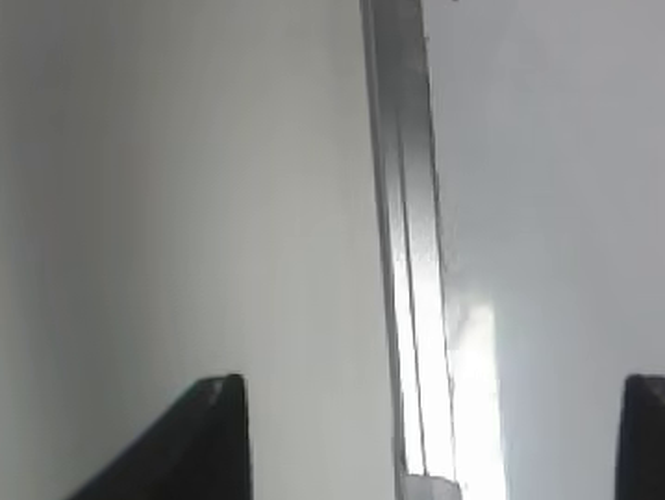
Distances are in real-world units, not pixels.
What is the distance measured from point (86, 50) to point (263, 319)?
0.339ft

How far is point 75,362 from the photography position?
307mm

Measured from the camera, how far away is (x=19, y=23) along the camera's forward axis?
0.29 m

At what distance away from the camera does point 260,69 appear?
29.6 centimetres

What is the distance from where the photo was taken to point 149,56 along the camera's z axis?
295mm

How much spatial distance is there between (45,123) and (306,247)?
0.301 feet

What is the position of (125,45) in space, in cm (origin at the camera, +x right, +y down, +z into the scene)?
(-6.6, -6.5, 29.4)

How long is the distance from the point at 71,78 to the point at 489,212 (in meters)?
0.14

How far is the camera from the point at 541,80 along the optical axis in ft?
0.97

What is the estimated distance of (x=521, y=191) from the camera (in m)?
0.30

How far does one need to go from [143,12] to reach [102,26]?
0.01m

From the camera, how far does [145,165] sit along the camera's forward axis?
0.30 m

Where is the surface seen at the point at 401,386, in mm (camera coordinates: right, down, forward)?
(23, 46, 309)

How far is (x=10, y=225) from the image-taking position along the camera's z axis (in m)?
0.30

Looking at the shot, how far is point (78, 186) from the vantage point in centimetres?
30.0

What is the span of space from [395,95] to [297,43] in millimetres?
36

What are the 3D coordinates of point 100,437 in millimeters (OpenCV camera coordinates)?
(-75, 61, 311)

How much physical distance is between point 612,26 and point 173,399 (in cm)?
19.1
